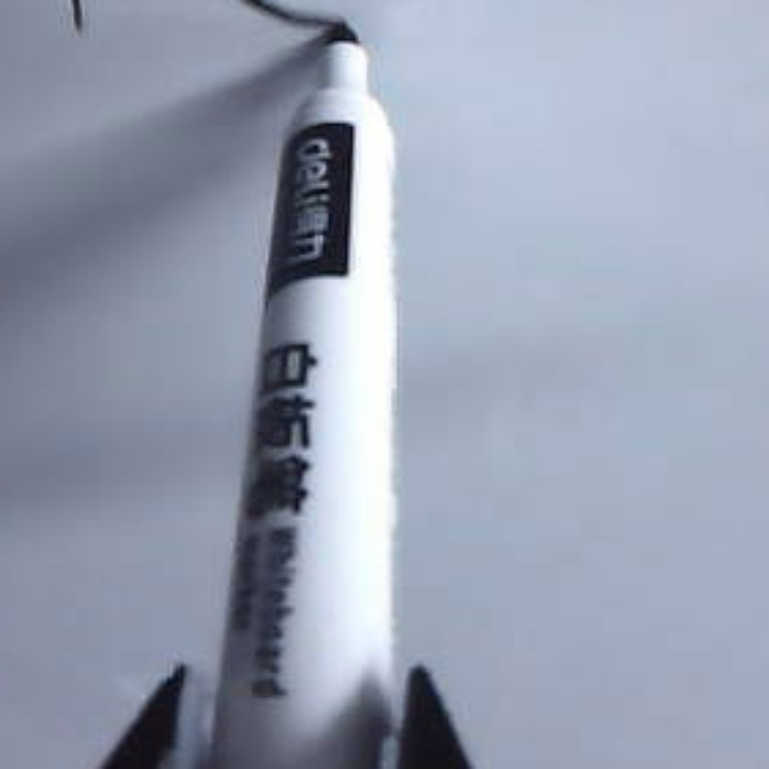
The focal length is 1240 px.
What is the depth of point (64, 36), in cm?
19.7
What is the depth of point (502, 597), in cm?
23.8
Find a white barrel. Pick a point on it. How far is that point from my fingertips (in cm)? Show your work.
Where the fingertips would meet: at (304, 694), depth ~ 9.6 cm
White barrel: at (305, 691), depth ~ 9.9 cm
Forward = object depth - fingertip depth = 9.9 - 9.6 = 0.3 cm
Right of the fingertips ~ 0.0 cm
Down from the fingertips ~ 0.1 cm
Straight-line distance = sqrt(forward**2 + right**2 + down**2) = sqrt(0.3**2 + 0.0**2 + 0.1**2) = 0.3 cm
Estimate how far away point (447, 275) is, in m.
0.202
